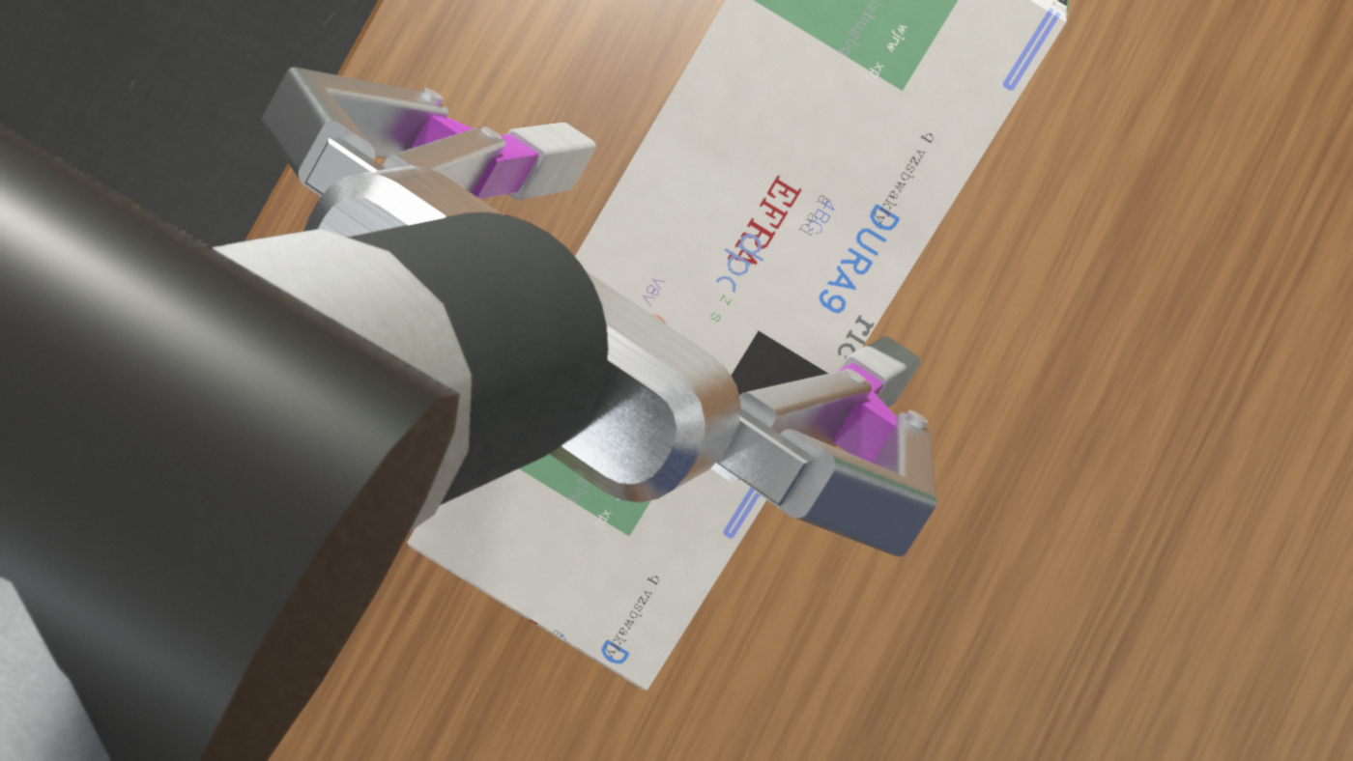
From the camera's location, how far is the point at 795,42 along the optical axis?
585 millimetres

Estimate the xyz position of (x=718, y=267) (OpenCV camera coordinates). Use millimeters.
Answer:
(9, -24, 598)

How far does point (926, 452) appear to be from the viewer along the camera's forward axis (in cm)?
54.4

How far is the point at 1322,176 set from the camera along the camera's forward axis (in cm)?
93.3

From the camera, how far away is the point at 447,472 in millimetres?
406

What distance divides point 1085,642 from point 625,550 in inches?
12.91

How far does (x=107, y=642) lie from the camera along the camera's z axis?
31.8 centimetres

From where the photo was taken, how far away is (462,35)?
938mm

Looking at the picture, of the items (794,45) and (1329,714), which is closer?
(794,45)

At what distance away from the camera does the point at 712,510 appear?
611mm

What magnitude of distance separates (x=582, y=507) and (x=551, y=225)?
1.060 ft

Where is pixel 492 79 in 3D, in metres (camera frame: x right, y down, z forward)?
(-0.061, -0.100, 0.936)

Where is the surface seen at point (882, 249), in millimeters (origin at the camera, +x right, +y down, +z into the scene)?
(44, -28, 592)

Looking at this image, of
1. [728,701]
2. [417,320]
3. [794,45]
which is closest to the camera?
[417,320]

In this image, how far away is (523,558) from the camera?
620 millimetres

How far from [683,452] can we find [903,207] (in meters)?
0.13

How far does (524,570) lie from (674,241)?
0.08m

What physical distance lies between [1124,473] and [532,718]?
20.8cm

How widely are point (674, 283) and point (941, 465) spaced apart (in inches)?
13.01

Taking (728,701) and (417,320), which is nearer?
(417,320)

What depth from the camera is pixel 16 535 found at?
0.32 m

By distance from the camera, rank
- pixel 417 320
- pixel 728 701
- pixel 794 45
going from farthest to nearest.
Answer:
pixel 728 701, pixel 794 45, pixel 417 320
